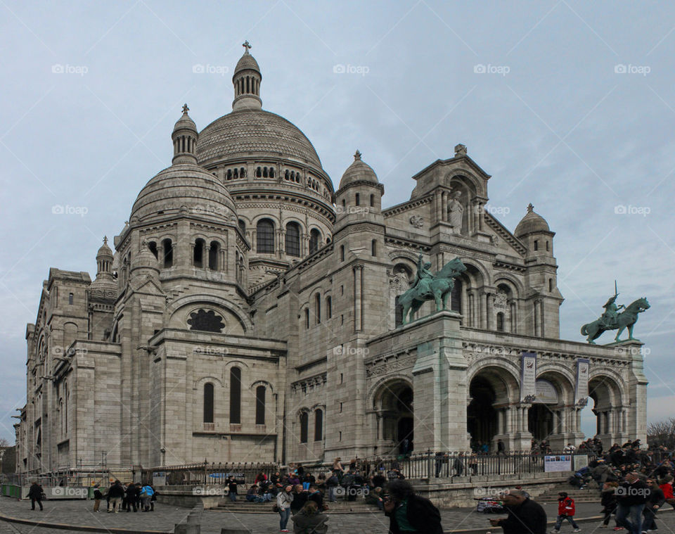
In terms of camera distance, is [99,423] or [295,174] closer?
[99,423]

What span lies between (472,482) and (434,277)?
1129cm

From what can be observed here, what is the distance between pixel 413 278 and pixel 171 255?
20.0m

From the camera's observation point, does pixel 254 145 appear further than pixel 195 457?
Yes

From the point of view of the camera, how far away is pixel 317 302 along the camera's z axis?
47.1 metres

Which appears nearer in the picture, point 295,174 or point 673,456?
point 673,456

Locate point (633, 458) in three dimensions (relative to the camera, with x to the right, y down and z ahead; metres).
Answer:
(11.47, 7.42, 28.31)

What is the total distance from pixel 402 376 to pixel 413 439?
320 cm

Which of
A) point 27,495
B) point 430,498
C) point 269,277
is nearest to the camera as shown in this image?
point 430,498

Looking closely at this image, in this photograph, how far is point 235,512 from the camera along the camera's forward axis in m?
29.2

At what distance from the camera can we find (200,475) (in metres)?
35.2

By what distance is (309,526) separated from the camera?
47.7ft

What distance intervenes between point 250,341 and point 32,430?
3205cm

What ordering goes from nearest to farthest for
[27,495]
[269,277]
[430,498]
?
1. [430,498]
2. [27,495]
3. [269,277]

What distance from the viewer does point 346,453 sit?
1580 inches

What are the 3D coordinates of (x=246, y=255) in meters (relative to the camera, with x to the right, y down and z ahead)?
(-7.46, -0.92, 59.84)

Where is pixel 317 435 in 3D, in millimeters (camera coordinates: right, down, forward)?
(-1227, 10336, 44719)

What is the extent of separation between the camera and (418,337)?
3644 cm

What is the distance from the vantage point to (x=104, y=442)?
46.8 m

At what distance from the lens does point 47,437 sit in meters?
57.7

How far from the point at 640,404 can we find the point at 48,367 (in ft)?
147

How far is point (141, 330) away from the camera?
49.1 m

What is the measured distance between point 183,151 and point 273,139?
1310 centimetres
